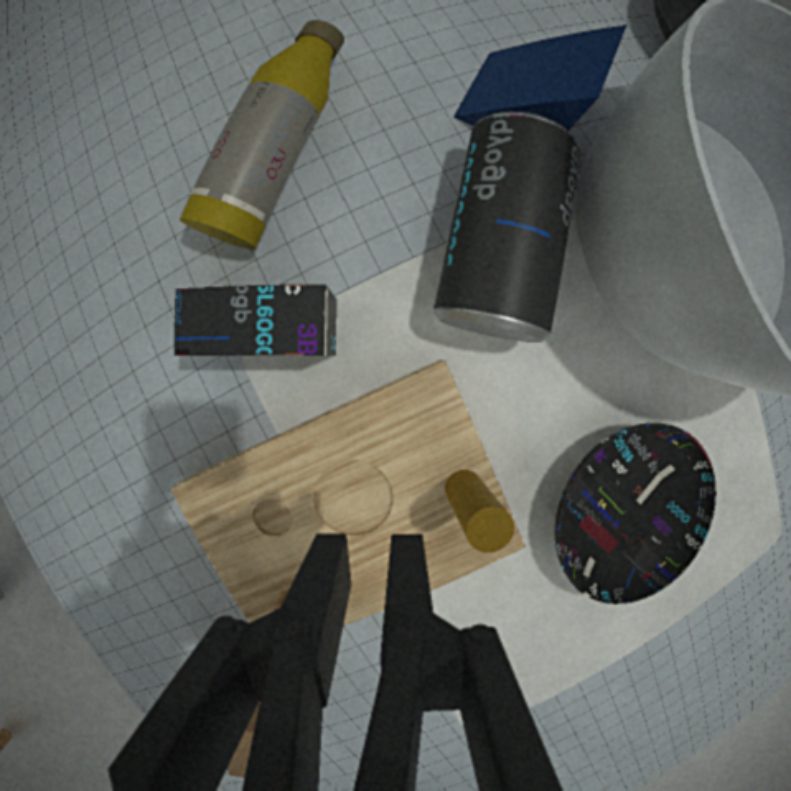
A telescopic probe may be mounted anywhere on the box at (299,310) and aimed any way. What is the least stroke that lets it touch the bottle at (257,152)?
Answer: approximately 0.028 metres
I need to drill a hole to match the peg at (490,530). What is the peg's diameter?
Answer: approximately 0.022 metres
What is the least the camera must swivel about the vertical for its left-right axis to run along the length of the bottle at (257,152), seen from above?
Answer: approximately 69 deg
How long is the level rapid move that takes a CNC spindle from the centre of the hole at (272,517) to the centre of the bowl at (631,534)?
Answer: approximately 0.235 metres
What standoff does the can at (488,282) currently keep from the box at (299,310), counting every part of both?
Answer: approximately 0.055 metres
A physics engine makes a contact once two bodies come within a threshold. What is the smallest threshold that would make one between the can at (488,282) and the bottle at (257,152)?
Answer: approximately 0.091 metres
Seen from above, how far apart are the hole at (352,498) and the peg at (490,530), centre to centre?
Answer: approximately 0.064 metres
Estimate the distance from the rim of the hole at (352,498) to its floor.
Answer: approximately 0.004 metres
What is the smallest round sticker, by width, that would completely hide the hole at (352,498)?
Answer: approximately 0.047 metres
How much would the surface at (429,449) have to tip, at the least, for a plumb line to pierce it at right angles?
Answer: approximately 0 deg
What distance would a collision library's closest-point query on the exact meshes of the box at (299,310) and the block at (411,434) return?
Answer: approximately 0.028 metres
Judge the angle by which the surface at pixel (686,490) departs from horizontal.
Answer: approximately 37 deg
